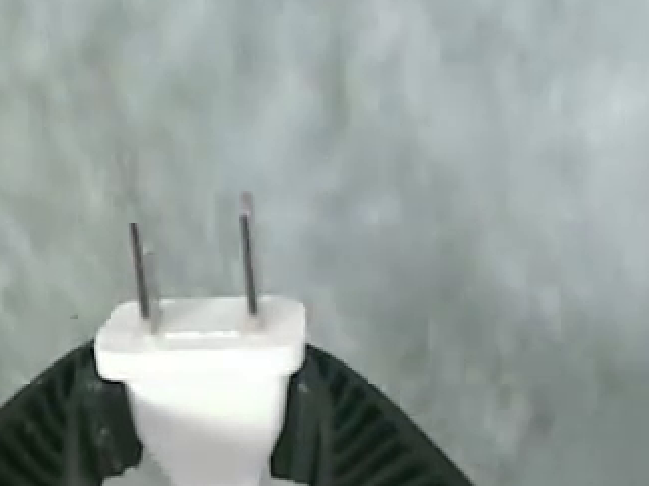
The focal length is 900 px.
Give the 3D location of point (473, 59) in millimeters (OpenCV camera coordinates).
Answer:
(24, -30, 147)

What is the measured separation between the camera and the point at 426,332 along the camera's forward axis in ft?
0.566

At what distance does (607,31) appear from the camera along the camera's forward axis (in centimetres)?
14.3

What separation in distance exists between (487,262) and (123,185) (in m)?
0.067

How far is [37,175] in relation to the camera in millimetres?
164

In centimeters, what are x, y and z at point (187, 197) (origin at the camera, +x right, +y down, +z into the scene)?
(-2.5, -0.8, 16.4)

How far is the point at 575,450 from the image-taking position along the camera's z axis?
0.597 ft

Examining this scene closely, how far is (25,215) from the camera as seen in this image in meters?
0.168

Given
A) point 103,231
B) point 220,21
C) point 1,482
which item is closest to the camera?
point 1,482

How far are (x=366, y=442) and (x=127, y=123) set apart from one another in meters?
0.078

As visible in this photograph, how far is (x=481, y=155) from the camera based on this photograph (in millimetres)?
154

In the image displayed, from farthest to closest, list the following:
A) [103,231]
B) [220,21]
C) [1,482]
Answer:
[103,231] > [220,21] > [1,482]

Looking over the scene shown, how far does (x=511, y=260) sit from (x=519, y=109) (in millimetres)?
28

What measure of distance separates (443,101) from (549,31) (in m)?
0.020

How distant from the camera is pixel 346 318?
173 millimetres

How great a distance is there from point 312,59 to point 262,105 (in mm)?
12

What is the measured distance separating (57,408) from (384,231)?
7.3 cm

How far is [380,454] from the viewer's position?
0.105 metres

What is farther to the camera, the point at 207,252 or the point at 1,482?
the point at 207,252

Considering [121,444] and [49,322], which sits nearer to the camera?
[121,444]

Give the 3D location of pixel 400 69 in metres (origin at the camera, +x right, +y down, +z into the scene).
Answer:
(0.012, -0.028, 0.149)

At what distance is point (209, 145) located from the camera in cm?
15.8
